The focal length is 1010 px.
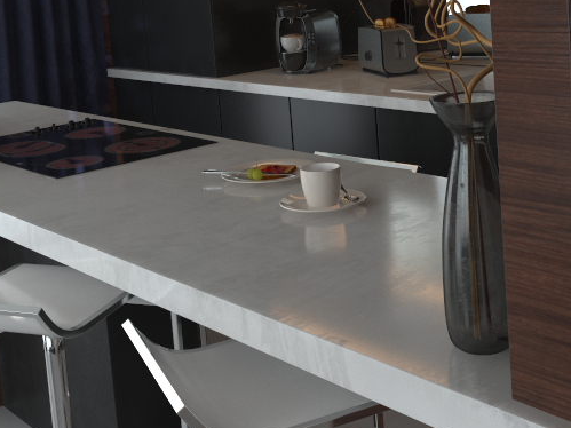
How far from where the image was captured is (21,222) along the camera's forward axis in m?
2.26

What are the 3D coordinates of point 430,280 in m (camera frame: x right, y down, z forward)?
(0.23, 0.11, 1.66)

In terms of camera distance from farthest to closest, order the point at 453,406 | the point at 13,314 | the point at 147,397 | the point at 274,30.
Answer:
the point at 274,30
the point at 147,397
the point at 13,314
the point at 453,406

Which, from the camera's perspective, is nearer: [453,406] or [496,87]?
[496,87]

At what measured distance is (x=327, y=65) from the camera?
429cm

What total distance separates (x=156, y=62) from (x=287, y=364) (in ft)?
10.5

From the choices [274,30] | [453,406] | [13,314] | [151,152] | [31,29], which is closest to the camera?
[453,406]

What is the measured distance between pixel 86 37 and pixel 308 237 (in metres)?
3.33

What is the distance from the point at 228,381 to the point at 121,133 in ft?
5.41

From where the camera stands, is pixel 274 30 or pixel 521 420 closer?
pixel 521 420

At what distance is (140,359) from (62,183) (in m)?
0.48

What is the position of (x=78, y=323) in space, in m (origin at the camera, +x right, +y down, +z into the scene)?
(-0.39, 0.20, 1.99)

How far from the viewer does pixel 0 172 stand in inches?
109

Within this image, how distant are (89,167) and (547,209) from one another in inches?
70.5

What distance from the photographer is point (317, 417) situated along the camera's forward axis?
5.01ft

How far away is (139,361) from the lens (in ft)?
8.48

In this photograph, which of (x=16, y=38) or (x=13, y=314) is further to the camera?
(x=16, y=38)

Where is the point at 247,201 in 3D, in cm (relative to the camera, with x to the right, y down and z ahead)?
(-8, -3, 225)

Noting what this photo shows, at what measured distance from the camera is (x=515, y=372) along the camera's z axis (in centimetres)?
123

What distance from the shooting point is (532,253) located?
3.81ft

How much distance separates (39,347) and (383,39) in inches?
70.0

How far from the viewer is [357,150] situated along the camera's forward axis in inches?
146

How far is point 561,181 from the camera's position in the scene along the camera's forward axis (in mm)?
1105
